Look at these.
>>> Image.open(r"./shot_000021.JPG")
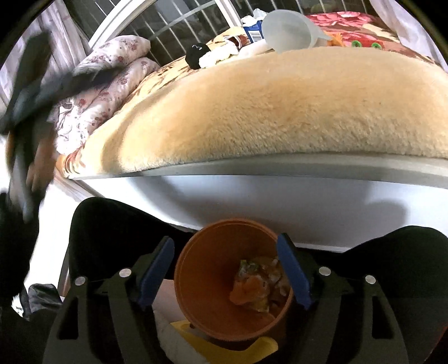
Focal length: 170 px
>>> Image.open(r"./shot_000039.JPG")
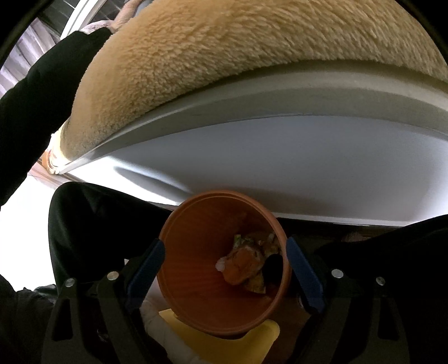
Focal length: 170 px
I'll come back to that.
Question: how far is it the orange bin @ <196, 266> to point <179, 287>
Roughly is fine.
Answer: Estimated: 8 centimeters.

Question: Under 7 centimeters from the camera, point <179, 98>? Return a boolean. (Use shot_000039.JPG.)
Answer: False

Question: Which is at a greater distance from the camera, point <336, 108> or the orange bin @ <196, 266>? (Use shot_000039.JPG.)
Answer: I think the orange bin @ <196, 266>.

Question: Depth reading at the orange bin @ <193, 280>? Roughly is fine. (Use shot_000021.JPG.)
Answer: Maybe 36 centimeters.

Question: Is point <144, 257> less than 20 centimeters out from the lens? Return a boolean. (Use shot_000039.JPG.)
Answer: True

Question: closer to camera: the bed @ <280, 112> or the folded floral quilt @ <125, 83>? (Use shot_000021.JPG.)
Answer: The nearer one is the bed.

